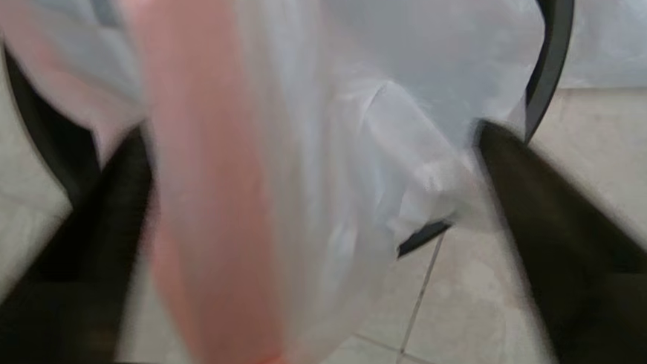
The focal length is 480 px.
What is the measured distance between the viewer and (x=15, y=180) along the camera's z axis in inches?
19.05

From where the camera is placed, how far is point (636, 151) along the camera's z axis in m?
0.46

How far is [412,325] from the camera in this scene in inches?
18.09

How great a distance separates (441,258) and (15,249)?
0.43 meters

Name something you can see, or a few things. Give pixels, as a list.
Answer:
- new bag [221,165]

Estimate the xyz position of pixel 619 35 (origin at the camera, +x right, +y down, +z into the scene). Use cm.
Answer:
(23.4, -11.7, 39.4)

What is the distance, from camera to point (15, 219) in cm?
48.3

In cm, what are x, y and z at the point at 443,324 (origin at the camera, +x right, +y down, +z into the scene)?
(10.8, 12.9, 45.8)

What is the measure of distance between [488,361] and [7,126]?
537 mm

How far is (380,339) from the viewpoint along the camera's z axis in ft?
1.51

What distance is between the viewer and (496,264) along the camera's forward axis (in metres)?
0.46

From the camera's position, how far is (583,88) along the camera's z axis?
457 mm

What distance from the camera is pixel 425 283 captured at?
0.46m
